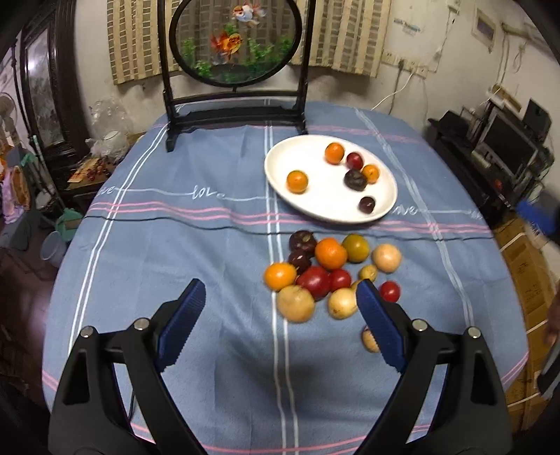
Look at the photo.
Q: From where this photo was taken, how far away is the white plate at column 304, row 150?
A: 17.5 inches.
Q: Distance of the framed goldfish screen at column 234, row 42 from the lens?
A: 13.7 inches.
Q: So how much further back is pixel column 382, row 161 than the counter at column 157, row 245, then?
A: 6.7 inches.
Q: Which is the far one, pixel column 265, row 352 or pixel column 273, row 194?
A: Pixel column 273, row 194.
Q: Camera-to-pixel column 133, row 240 range?
A: 11.3 inches.
Q: Looking at this photo, what's the depth of pixel column 294, row 146?
A: 17.3 inches.
Q: Find the depth of pixel column 404, row 156.
A: 18.9 inches.
